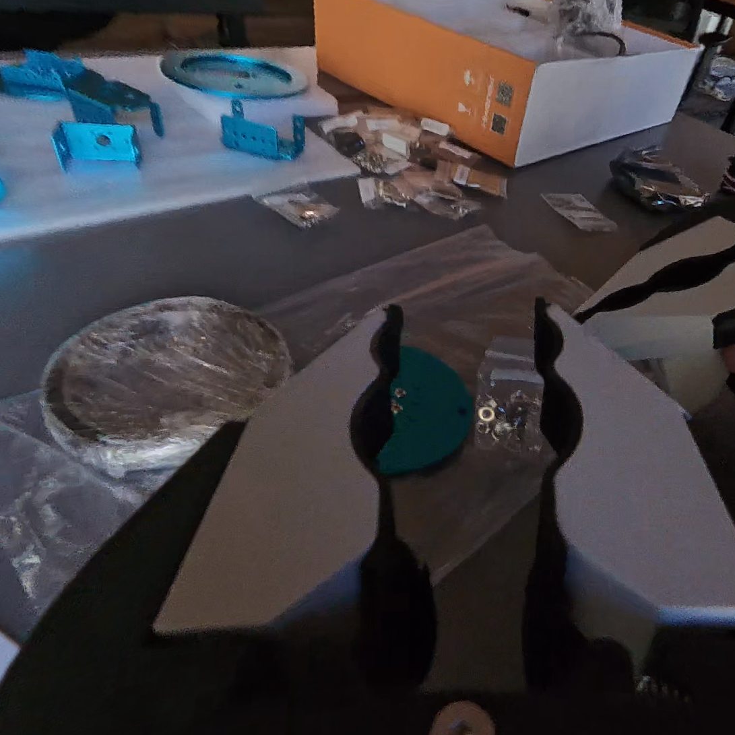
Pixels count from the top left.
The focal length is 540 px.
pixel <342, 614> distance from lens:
7cm.
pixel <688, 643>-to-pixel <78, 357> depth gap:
21cm.
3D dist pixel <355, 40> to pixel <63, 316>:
42cm.
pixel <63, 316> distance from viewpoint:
30cm.
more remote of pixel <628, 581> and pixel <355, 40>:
Pixel <355, 40>.
